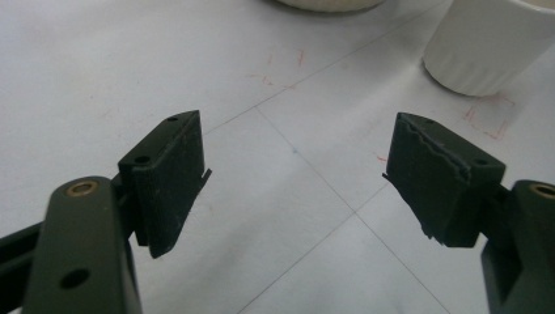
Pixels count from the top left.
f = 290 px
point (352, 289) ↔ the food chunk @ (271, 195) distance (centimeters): Not in this picture
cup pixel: (488, 45)
